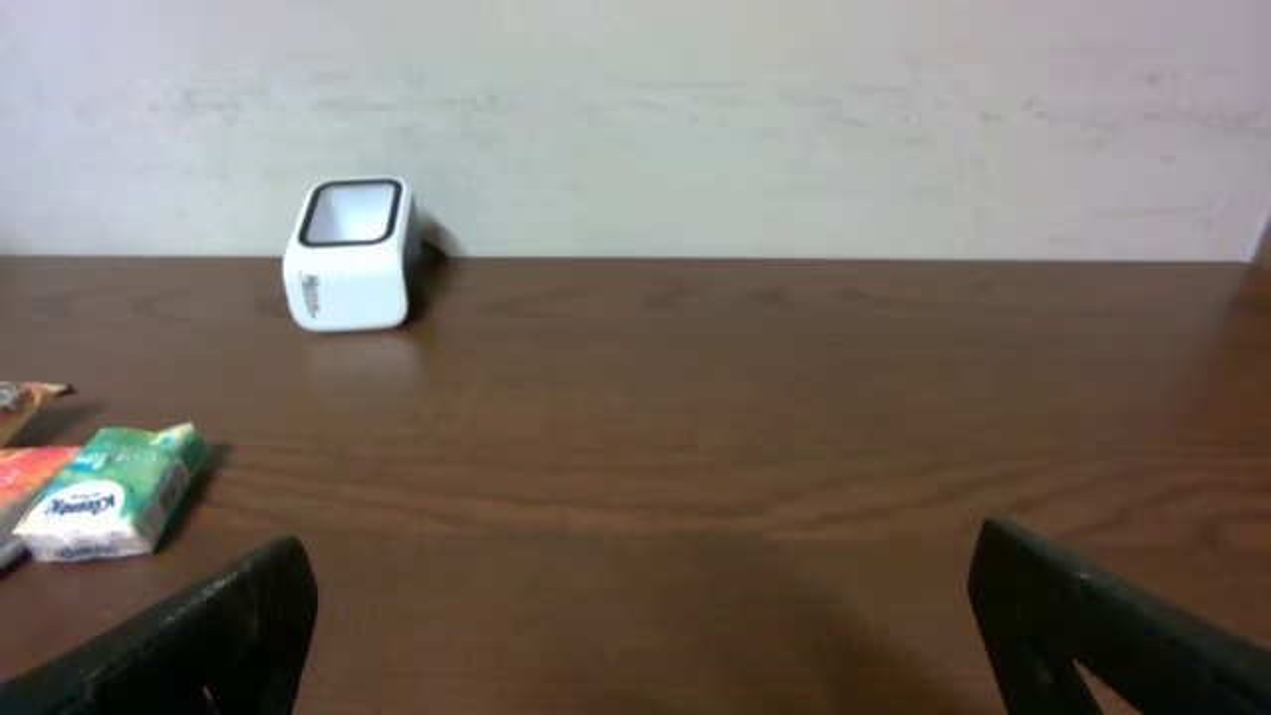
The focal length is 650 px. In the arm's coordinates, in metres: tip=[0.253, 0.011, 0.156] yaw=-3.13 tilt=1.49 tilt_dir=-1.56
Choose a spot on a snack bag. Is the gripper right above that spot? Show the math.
Snack bag: pixel (104, 509)
Going straight down, the gripper lands: below the image
Gap right in the image ≈ -0.245 m
Gap up in the image ≈ 0.154 m
Image right, in the arm's axes = (cos(yaw), sin(yaw)) = (cos(-3.13), sin(-3.13)) = (-1.000, -0.012)
Image up, in the arm's axes = (-sin(yaw), cos(yaw)) = (0.012, -1.000)
Move = gap right × image right + gap up × image up = -0.245 × (-1.000, -0.012) + 0.154 × (0.012, -1.000) = (0.247, -0.151) m
New position = tip + move = (0.253, 0.011) + (0.247, -0.151) = (0.500, -0.140) m
Length of the move = √(0.247² + (-0.151)²) = 0.289 m
Lined up (within 0.02 m)? 0.289 ≥ 0.02, so no
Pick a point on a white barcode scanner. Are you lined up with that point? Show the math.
White barcode scanner: pixel (354, 249)
Going straight down, the gripper lands: below the image
Gap right in the image ≈ -0.206 m
Gap up in the image ≈ 0.380 m
Image right, in the arm's axes = (cos(yaw), sin(yaw)) = (cos(-3.13), sin(-3.13)) = (-1.000, -0.012)
Image up, in the arm's axes = (-sin(yaw), cos(yaw)) = (0.012, -1.000)
Move = gap right × image right + gap up × image up = -0.206 × (-1.000, -0.012) + 0.380 × (0.012, -1.000) = (0.211, -0.378) m
New position = tip + move = (0.253, 0.011) + (0.211, -0.378) = (0.464, -0.367) m
Length of the move = √(0.211² + (-0.378)²) = 0.433 m
Lined up (within 0.02 m)? 0.433 ≥ 0.02, so no
